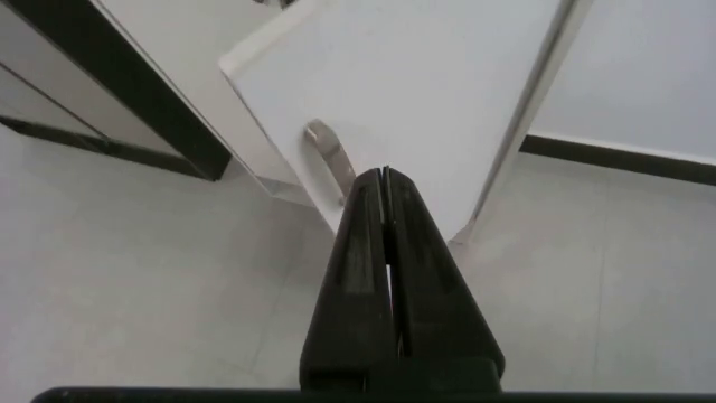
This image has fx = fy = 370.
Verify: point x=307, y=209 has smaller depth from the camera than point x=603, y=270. No.
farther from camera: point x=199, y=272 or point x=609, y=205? point x=199, y=272
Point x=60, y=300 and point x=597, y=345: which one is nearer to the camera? point x=597, y=345
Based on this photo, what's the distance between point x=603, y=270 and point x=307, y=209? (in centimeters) 83.3
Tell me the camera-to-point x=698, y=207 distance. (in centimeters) 93.2
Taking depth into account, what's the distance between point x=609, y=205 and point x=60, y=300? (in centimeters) 173.7
